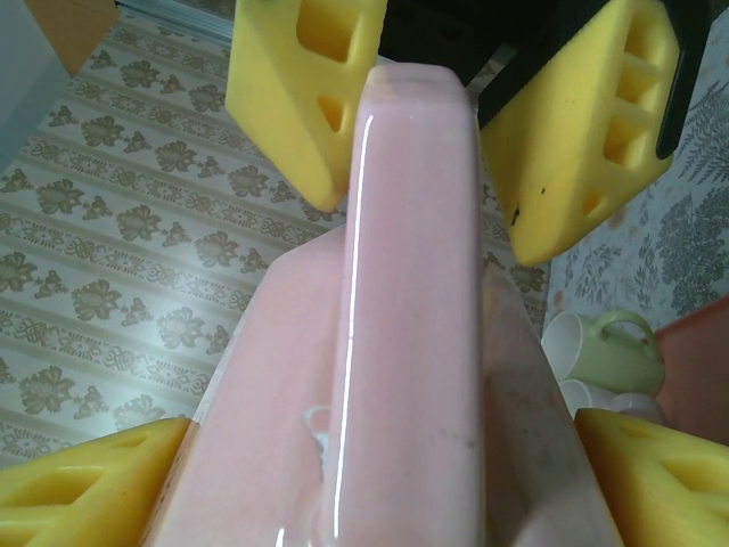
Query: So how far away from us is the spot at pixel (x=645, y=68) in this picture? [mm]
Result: ~95 mm
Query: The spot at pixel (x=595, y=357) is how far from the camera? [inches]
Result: ~17.0 in
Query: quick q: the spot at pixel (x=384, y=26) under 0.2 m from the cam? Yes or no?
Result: yes
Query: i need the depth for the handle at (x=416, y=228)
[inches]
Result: ~2.4 in
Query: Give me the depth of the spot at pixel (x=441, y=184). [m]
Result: ~0.062 m
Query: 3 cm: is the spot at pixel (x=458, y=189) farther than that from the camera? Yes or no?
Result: yes
